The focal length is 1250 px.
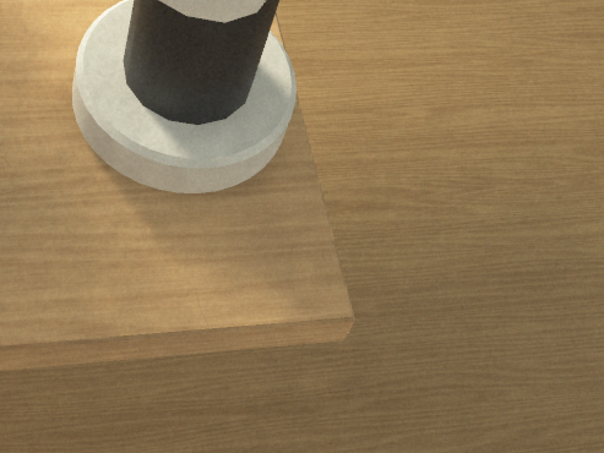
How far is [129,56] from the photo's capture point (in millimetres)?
719

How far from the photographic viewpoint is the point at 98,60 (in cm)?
73.6

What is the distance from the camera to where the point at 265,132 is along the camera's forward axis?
0.737 meters

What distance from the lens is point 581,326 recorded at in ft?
5.074

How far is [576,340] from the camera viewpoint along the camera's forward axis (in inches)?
60.39

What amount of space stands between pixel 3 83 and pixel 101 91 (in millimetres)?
72

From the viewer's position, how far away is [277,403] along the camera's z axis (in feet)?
4.586

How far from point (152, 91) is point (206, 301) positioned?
12.5cm

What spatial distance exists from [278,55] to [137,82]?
98 mm

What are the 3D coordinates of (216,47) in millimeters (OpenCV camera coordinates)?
(-46, -96, 669)

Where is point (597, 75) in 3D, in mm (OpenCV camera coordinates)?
(410, -211, 1772)

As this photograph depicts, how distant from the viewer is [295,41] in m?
1.679

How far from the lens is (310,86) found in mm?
1645

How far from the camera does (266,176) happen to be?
76.4 centimetres

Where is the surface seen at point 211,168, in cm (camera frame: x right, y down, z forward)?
(-5.2, -3.4, 72.1)
